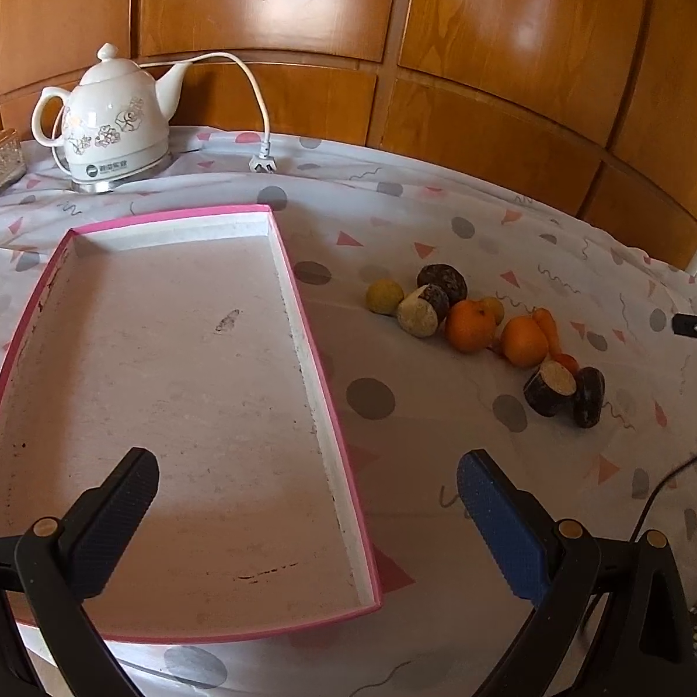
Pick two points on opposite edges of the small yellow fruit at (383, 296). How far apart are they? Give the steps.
Real span: about 2.8 cm
Opposite edges: (374, 311), (394, 280)
Span in pixels = sqrt((394 - 374)^2 + (311 - 280)^2) = 37 px
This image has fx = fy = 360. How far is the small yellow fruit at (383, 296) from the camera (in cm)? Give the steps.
Distance from the camera = focal length * real span / span in pixels = 360 * 2.8 / 37 = 27.2 cm
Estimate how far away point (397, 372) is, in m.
0.227
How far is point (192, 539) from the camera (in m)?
0.143
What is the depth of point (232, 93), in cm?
42.1
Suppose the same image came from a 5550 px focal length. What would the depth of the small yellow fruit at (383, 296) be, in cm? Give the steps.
Distance from the camera = focal length * real span / span in pixels = 5550 * 2.8 / 37 = 420.0 cm
